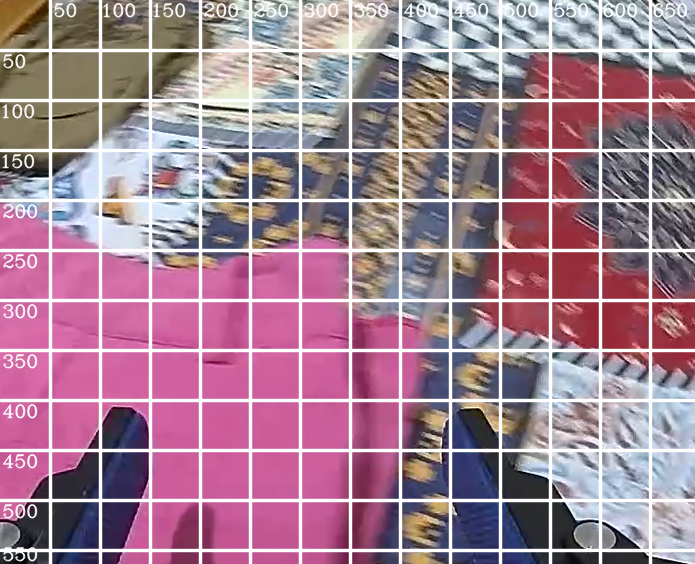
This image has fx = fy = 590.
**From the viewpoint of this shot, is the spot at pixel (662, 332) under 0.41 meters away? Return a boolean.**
True

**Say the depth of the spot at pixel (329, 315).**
0.187 meters.

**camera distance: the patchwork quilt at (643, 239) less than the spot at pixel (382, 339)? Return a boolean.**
False

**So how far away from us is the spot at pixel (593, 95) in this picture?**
0.317 meters.

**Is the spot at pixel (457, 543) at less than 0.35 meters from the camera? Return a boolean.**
True

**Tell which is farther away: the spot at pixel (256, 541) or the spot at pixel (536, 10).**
The spot at pixel (536, 10).

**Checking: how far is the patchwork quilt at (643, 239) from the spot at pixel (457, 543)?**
0.176 meters.

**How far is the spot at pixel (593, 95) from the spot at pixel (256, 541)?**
0.304 meters.

